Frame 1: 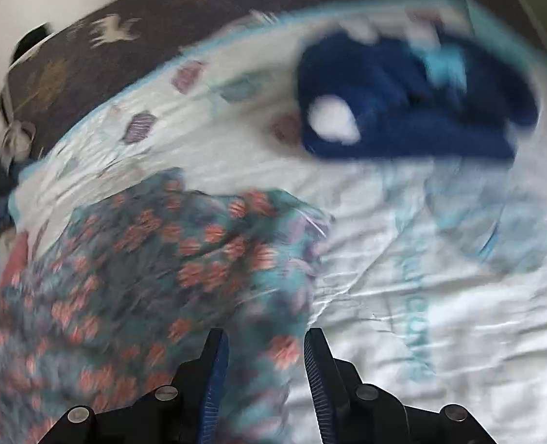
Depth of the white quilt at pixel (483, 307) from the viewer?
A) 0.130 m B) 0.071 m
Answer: A
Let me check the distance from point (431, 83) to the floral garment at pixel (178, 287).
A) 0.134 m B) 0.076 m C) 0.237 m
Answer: C
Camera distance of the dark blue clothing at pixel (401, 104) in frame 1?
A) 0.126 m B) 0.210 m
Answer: B
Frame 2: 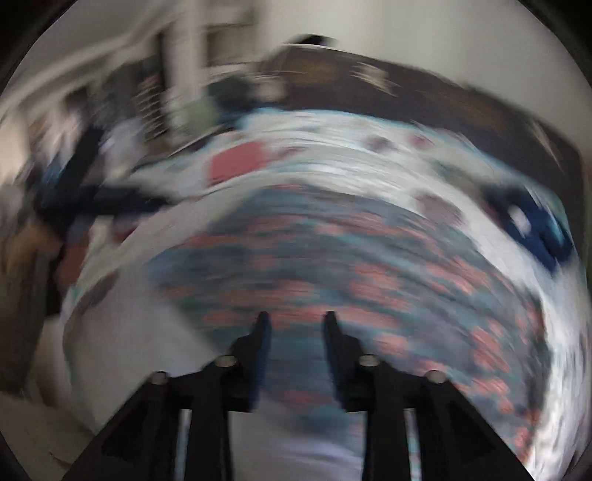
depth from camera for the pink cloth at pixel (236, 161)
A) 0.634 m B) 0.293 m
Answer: A
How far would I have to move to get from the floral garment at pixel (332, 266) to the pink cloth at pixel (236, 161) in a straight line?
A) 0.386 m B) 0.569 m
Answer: B
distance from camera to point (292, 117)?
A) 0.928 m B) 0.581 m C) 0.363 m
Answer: A
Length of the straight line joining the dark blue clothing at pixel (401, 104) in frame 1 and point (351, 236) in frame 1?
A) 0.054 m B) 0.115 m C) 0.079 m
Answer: B
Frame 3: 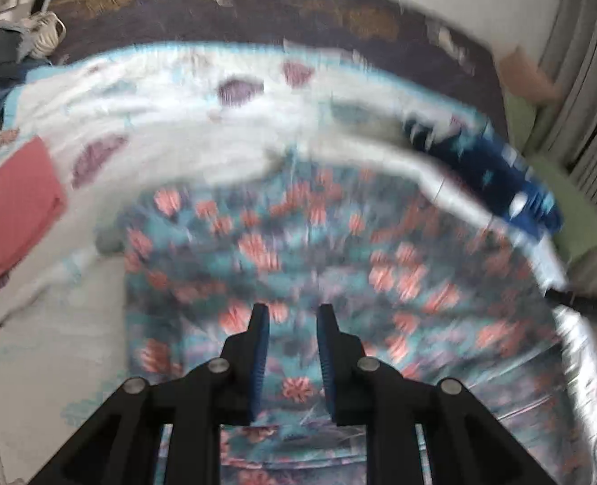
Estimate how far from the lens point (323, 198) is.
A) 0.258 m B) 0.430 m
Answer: A
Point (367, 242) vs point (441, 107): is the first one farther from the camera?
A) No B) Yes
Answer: A
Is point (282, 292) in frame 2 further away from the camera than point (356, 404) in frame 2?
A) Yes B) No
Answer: A
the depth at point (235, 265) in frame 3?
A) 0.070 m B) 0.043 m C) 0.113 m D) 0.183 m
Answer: D
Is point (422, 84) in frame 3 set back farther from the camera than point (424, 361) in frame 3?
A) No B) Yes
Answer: B
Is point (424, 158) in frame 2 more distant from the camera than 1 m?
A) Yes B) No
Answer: B
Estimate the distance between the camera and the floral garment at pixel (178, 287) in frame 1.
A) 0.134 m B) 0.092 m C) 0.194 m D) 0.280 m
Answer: C
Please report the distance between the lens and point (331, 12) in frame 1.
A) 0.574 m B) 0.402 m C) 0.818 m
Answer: A
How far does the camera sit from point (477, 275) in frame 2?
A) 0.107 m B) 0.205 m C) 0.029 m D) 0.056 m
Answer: B
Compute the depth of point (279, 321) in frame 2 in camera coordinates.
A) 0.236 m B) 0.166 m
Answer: B
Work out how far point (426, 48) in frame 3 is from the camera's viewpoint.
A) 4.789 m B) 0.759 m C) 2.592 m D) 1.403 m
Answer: B
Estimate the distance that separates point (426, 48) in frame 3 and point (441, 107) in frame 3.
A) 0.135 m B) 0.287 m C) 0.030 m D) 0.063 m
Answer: B
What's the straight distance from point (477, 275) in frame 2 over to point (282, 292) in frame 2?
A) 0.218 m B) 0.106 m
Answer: A
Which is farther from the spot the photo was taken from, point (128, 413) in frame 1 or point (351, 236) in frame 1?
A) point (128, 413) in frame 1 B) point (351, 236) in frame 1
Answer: B
